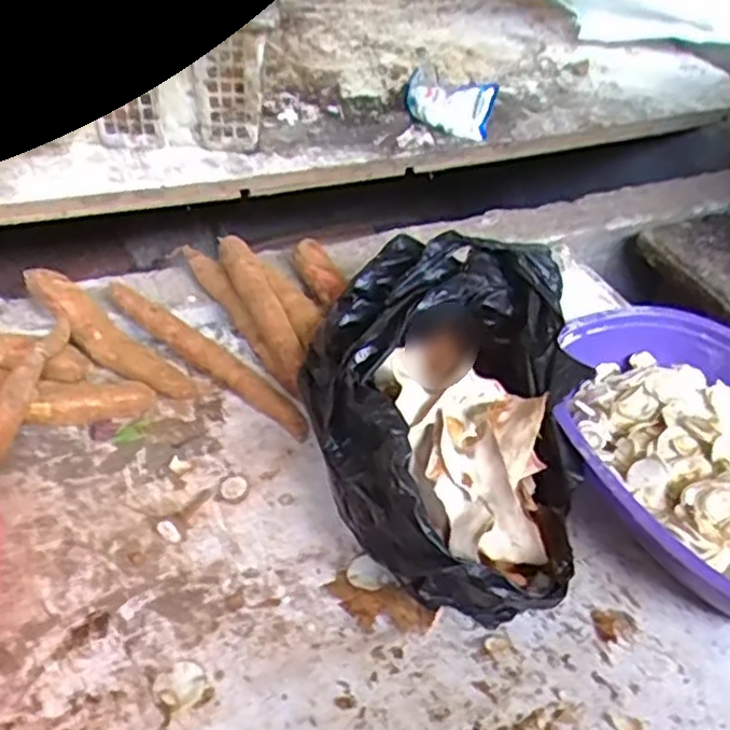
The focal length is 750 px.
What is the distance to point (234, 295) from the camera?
70.1 centimetres

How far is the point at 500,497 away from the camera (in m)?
0.49

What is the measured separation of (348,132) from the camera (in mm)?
966

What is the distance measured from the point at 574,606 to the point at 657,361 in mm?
244

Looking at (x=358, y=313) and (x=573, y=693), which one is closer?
(x=573, y=693)

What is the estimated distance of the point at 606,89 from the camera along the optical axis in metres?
1.13

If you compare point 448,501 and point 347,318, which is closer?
point 448,501

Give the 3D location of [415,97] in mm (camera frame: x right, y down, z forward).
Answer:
(66, -351, 985)

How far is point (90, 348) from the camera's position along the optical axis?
662mm

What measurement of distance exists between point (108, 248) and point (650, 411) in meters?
1.32

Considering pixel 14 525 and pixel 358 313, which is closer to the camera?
pixel 14 525

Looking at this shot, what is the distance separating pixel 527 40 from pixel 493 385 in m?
0.90

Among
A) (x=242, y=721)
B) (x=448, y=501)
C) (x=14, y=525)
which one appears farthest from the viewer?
(x=14, y=525)

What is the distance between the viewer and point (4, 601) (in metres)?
0.50

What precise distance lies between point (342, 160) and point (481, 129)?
0.19m

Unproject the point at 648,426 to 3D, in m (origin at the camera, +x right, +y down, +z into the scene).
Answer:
(0.222, 0.048, 0.586)

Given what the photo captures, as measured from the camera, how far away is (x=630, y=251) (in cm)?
90.5

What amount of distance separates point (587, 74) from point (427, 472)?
87.5 centimetres

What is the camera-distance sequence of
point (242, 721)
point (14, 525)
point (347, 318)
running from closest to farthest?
point (242, 721)
point (14, 525)
point (347, 318)

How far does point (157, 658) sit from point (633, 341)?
0.46m

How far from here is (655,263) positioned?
33.47 inches

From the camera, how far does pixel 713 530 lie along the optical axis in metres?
0.50

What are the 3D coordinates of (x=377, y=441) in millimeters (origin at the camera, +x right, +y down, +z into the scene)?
(8, 50, 490)
